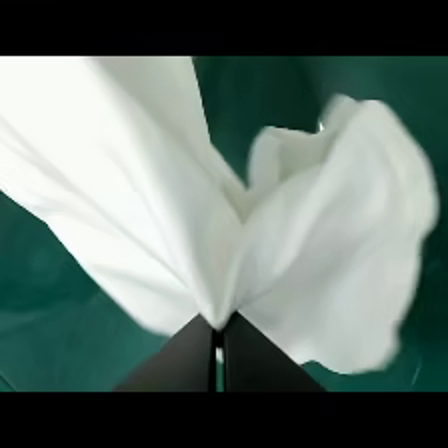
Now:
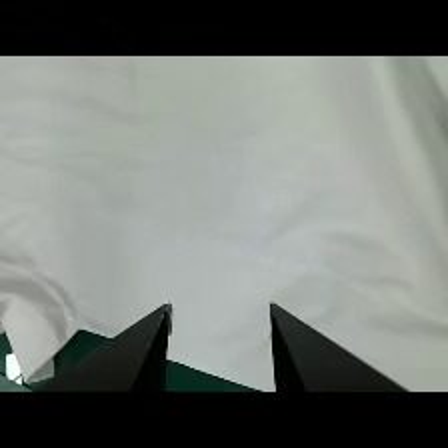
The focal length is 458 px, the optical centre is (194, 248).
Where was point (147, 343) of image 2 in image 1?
on the gripper
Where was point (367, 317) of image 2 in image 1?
out of view
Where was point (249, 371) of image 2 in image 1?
out of view
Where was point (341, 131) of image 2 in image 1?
out of view
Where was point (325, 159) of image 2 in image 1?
out of view
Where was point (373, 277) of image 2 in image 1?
out of view
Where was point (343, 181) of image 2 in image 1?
out of view
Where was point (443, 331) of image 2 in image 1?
out of view
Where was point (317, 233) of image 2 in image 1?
out of view
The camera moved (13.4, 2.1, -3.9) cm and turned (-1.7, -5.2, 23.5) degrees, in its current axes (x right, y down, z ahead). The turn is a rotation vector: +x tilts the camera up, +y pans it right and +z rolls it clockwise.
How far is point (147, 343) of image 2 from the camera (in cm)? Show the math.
In image 1: it moves with the camera, so can't triangulate
Depth by eye ≈ 13.2 cm
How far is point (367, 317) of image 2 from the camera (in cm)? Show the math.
In image 1: out of view, so can't triangulate
Depth by eye ≈ 34.4 cm
